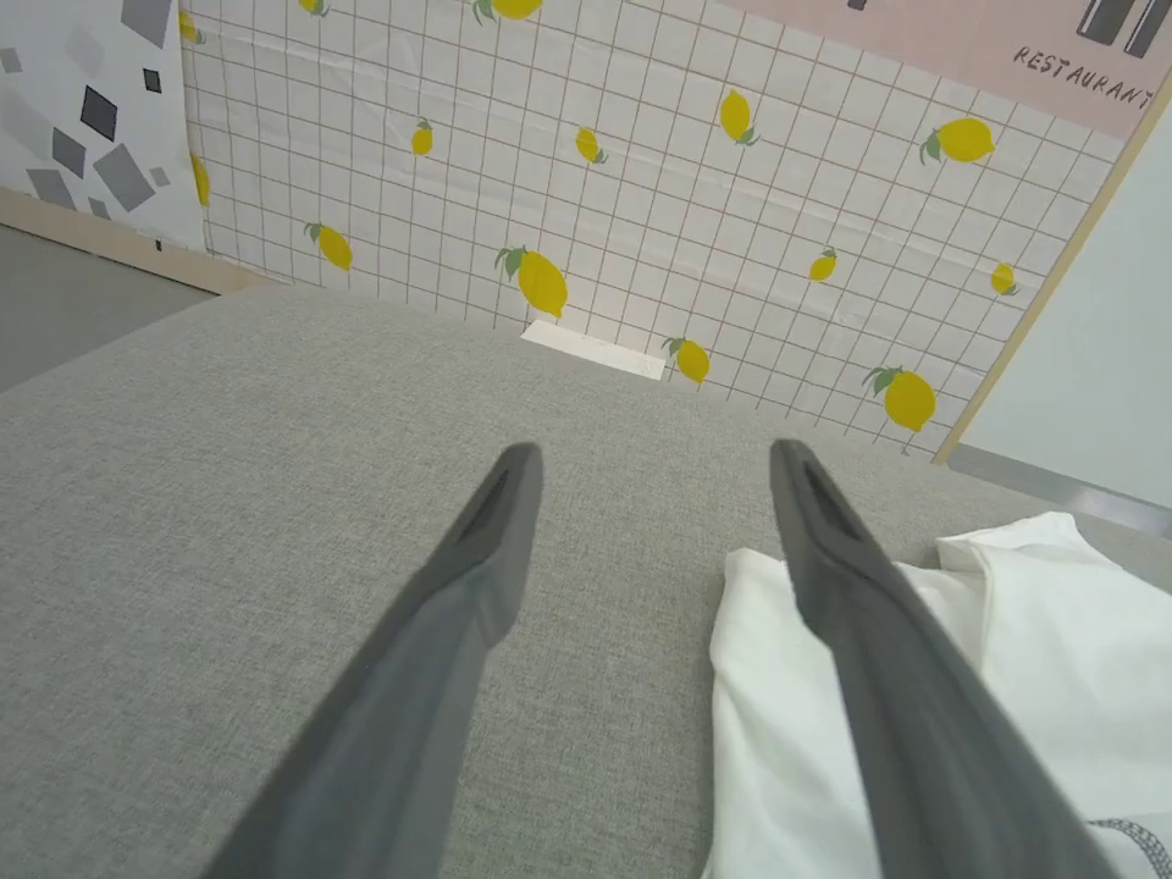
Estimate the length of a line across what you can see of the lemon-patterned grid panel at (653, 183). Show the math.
Actual size ~ 124.6 cm
Opposite edges: (184, 53), (1035, 290)
Apparent size = sqrt((1035 - 184)**2 + (290 - 53)**2) = 883 px
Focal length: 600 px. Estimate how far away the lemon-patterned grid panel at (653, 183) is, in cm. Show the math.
Distance = focal length * actual size / apparent size = 600 * 124.6 / 883 = 84.7 cm
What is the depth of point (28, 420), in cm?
25.6
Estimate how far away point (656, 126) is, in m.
0.784
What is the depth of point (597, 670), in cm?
21.4
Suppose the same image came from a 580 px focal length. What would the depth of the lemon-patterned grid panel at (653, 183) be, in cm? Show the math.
Distance = focal length * actual size / apparent size = 580 * 124.6 / 883 = 81.8 cm
